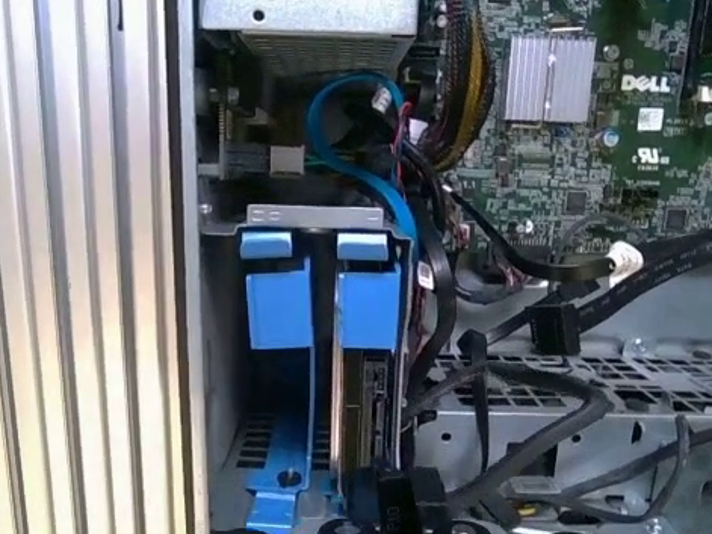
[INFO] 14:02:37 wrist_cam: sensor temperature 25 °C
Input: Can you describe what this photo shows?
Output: It shows the inside of an open computer case, with a green circuit board at the upper right and blue plastic drive holders in a metal bay near the middle. Black cables run across the lower right, and a ridged, shiny panel fills the left side.
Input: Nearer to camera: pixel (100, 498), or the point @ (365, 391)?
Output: point @ (365, 391)
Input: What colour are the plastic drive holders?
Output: They are blue.
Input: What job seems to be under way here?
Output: Someone seems to be working on the parts inside an open computer, perhaps around the drive bay.
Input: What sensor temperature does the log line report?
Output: The log line reports a sensor temperature of 25 °C.
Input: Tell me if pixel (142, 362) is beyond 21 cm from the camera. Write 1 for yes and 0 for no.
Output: 1
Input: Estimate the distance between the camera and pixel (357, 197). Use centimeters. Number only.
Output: 25.0
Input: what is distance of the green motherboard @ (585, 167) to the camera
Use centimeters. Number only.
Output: 32.9
